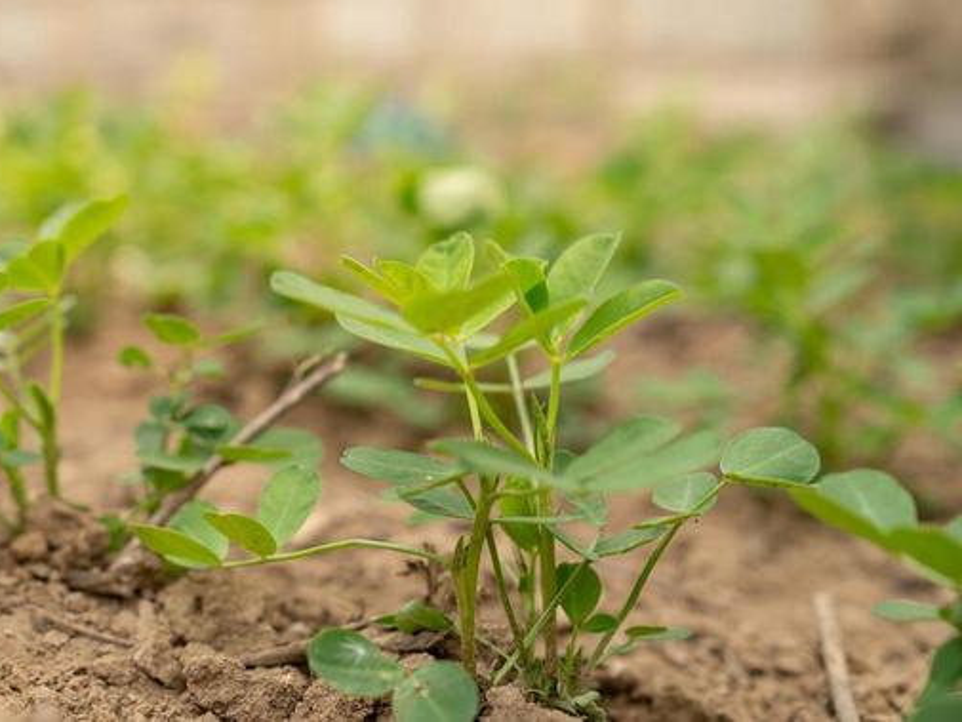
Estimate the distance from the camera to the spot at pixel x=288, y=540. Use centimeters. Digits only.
63.0
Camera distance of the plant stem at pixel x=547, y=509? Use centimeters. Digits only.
60.3
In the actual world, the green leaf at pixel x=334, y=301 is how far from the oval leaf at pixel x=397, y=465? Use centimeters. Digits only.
6.5
